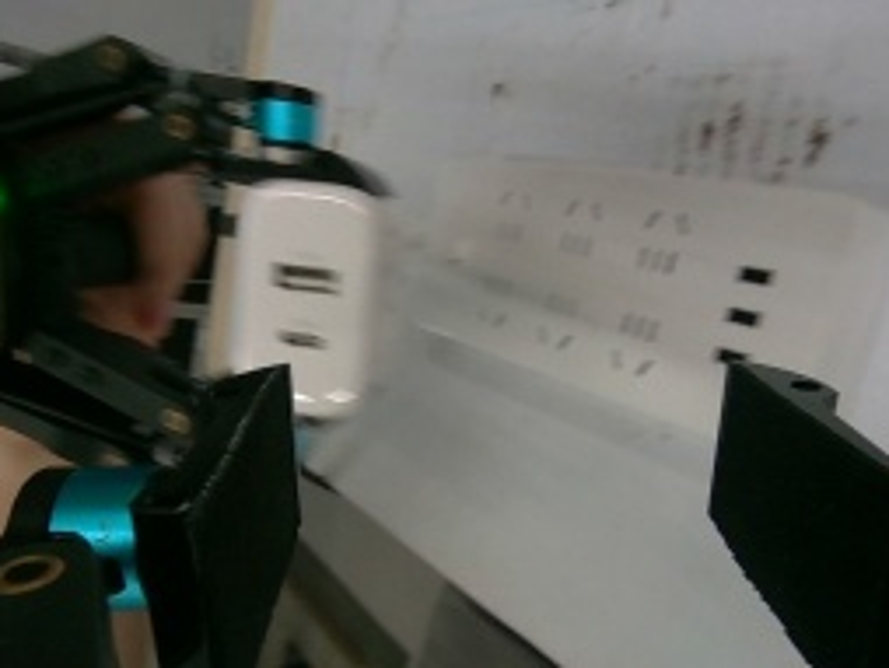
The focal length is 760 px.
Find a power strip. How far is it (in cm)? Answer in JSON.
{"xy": [621, 278], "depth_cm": 29.6}
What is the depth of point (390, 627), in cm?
126.6
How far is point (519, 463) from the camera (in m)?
0.38
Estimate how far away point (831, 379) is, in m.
0.24
